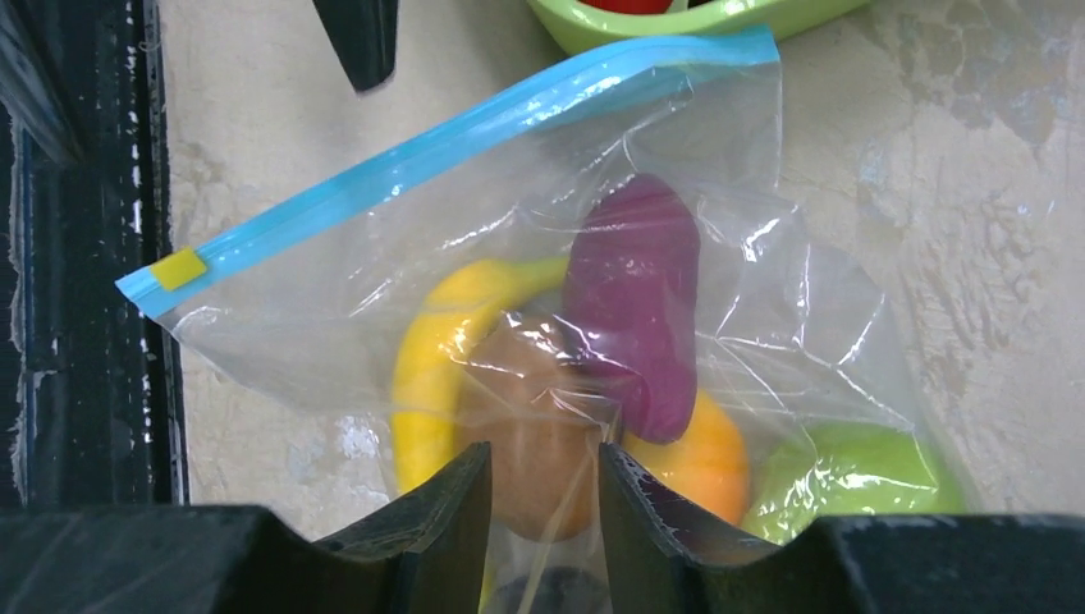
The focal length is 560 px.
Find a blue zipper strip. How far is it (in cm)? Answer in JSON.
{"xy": [532, 102], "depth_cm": 17.4}
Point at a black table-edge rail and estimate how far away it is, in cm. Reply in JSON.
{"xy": [92, 425], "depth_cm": 27.6}
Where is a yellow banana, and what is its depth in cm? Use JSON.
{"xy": [491, 287], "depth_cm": 23.7}
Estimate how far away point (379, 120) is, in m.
0.291
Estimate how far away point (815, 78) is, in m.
0.275
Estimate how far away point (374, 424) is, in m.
0.268
